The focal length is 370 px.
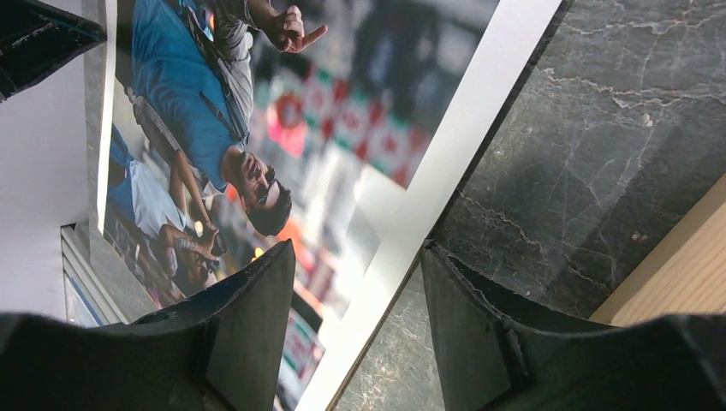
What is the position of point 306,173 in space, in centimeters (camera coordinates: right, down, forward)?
(-2.6, -1.6, 17.7)

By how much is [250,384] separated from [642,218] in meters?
0.116

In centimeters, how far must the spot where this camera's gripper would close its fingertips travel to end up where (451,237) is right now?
3.7

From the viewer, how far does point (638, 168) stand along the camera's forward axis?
10.3cm

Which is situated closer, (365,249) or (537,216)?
(537,216)

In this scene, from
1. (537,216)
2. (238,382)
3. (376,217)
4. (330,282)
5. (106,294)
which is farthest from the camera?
(106,294)

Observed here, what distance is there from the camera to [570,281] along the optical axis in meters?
0.120

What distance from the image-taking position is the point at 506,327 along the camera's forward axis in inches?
2.59

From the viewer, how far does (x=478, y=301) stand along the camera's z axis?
85 millimetres

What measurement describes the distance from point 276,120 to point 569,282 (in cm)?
14.3

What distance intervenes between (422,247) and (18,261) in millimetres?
572

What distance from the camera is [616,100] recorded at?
10.3 centimetres

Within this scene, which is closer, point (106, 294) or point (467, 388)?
point (467, 388)

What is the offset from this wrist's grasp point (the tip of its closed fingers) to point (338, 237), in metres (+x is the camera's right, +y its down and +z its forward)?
(-0.009, -0.002, 0.024)

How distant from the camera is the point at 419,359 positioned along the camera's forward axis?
0.542 ft

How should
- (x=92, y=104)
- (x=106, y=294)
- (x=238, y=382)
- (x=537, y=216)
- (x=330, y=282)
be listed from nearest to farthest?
(x=238, y=382) → (x=537, y=216) → (x=330, y=282) → (x=92, y=104) → (x=106, y=294)

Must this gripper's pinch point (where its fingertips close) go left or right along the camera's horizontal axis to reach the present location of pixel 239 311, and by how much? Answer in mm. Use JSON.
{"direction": "left", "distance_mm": 25}

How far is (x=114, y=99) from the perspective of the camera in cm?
29.4

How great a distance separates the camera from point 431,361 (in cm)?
16.2

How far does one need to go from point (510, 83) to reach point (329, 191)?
89 millimetres

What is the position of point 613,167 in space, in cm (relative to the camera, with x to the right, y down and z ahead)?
(7.3, -1.1, 10.7)

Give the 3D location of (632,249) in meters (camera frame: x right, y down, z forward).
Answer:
(0.080, 0.013, 0.108)

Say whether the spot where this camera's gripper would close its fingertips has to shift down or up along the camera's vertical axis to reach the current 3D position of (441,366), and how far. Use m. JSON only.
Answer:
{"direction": "down", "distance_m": 0.033}

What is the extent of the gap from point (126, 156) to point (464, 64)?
0.288 m

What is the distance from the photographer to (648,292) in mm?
107

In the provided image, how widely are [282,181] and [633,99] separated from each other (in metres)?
0.146

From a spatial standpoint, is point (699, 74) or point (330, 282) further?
point (330, 282)
